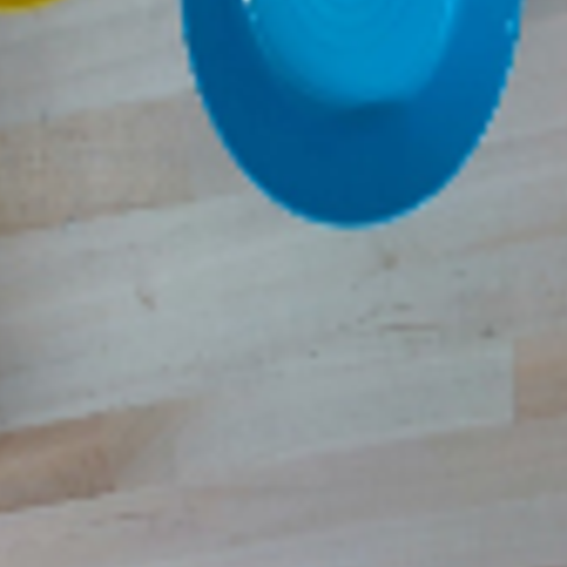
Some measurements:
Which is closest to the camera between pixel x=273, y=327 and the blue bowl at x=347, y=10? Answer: The blue bowl at x=347, y=10.
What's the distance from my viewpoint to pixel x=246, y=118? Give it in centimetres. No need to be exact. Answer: 32 centimetres.
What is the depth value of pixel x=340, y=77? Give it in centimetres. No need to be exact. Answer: 33 centimetres.
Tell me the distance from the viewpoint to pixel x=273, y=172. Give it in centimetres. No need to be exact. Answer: 31 centimetres.
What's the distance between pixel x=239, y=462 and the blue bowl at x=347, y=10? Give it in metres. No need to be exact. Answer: 0.18 metres.
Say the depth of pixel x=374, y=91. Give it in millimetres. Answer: 334 millimetres.
